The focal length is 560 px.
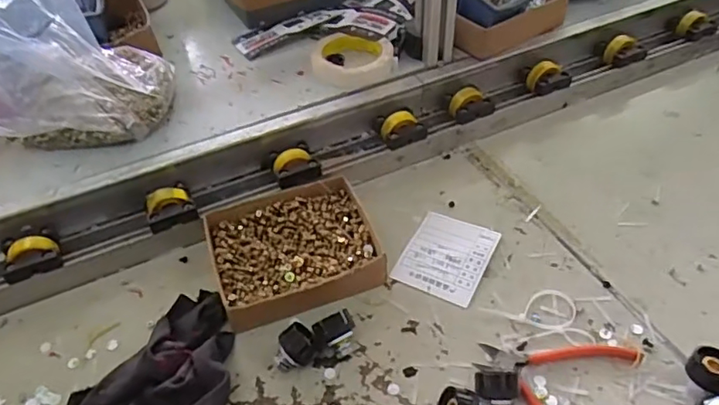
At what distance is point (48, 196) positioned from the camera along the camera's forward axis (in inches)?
23.48

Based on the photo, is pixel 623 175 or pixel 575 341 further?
pixel 623 175

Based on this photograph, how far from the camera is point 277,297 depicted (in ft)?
1.828

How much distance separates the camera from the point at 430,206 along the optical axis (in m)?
0.675

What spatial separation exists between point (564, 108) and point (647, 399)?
431 millimetres

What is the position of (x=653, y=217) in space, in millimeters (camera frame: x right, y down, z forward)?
(339, 17, 647)

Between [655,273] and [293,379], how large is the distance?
1.279 feet

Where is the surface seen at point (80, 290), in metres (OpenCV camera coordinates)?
(-0.301, 0.095, 0.605)

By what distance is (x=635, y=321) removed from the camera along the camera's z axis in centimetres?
54.9

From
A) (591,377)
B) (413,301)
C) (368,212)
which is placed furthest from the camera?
(368,212)

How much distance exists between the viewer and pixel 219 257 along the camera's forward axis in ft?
1.951

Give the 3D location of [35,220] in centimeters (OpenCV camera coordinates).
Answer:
(-34.7, 1.9, 60.0)

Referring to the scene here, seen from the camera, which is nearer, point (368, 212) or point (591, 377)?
point (591, 377)

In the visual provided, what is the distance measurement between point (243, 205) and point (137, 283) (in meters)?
0.142

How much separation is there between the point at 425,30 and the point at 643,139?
0.331 m

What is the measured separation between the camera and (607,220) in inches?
25.54

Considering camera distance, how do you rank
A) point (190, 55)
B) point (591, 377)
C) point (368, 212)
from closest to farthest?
point (591, 377), point (368, 212), point (190, 55)

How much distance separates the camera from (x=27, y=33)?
1.871 ft

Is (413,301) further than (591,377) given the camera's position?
Yes

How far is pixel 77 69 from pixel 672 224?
2.277 ft

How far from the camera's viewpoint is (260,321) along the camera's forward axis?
22.07 inches

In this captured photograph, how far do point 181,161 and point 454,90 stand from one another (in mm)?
361

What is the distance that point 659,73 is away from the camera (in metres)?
0.862
